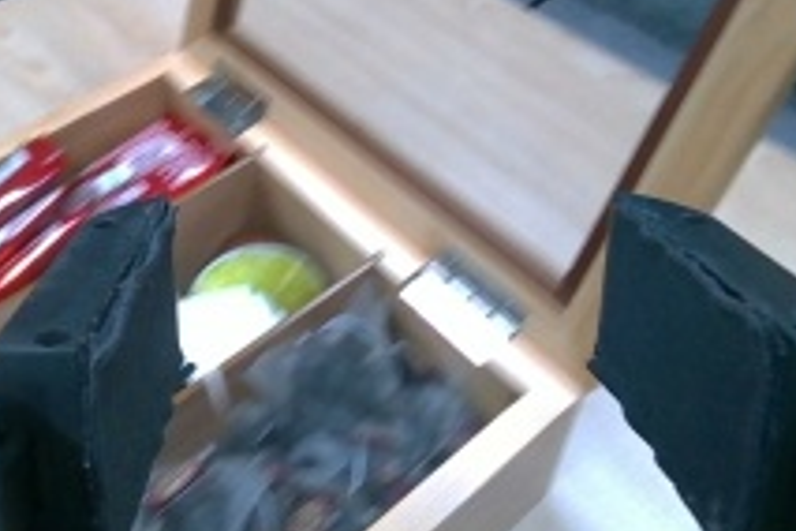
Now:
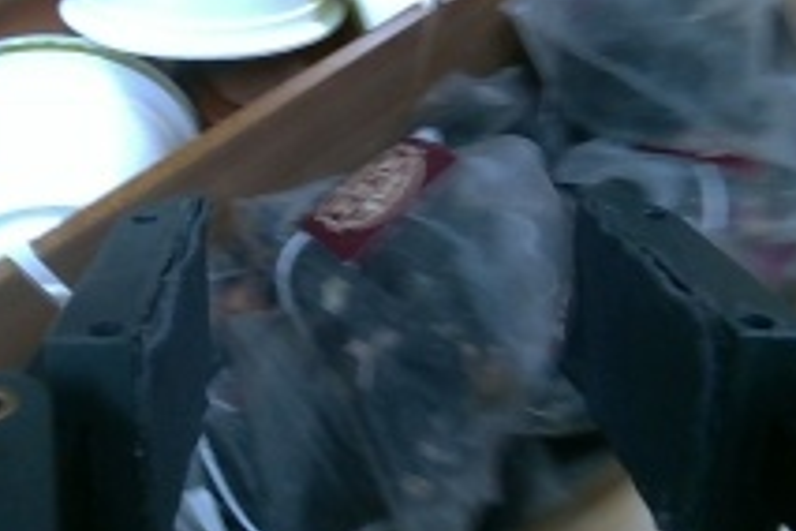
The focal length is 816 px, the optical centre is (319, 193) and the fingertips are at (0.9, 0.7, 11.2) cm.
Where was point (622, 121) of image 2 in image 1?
[320, 424]
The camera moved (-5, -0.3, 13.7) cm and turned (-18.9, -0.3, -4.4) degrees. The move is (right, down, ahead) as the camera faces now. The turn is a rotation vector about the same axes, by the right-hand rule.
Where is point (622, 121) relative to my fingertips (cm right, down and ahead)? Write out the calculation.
In image 1: (320, 424)
Lens distortion: small
Without the rotation = (320, 424) rotated by (18.9, 0.3, 4.4) degrees = (317, 149)
Disparity in x = 317 - 622 = -305 px
Pixels from centre = 317 - 319 = -2 px
Depth = (focal length * move right - pixels from centre * move ahead) / disparity = (816 * (-5) - (-2) * 13.7) / (-305) = (-4080 - (-27.4)) / (-305) = -4052.6 / (-305) = 13.3 cm
Right of the camera = (x - centre x) * depth / focal length = (622 - 319) * 13.3 / 816 = 4.9 cm
Down from the camera = (y - centre y) * depth / focal length = (121 - 193) * 13.3 / 816 = -1.2 cm
From the fingertips = (right, down, depth) - fingertips = (4.9, -1.2, 13.3) - (0.9, 0.7, 11.2) = (4.0, -1.9, 2.1) cm
Between the fingers? no
